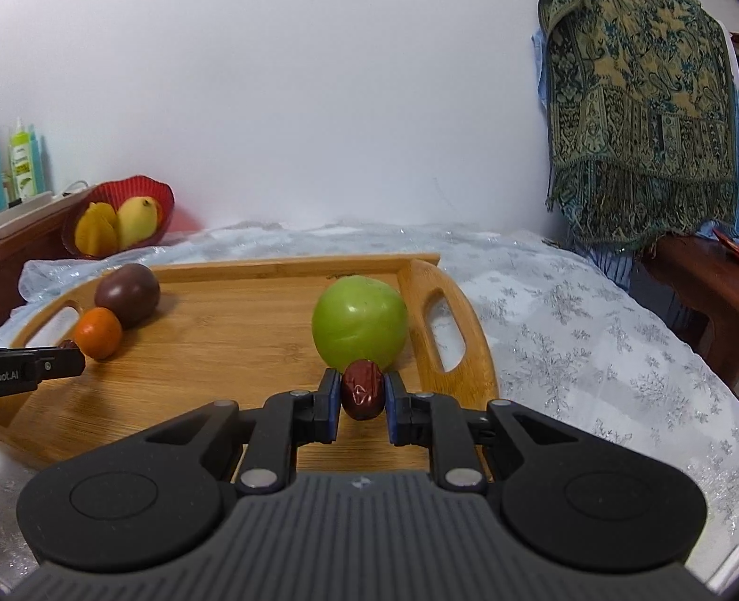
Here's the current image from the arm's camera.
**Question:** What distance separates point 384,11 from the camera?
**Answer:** approximately 46.8 centimetres

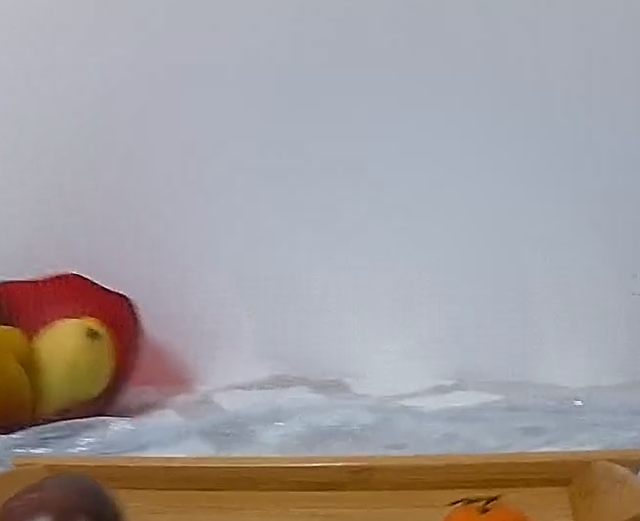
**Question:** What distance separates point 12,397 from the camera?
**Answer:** approximately 56.0 centimetres

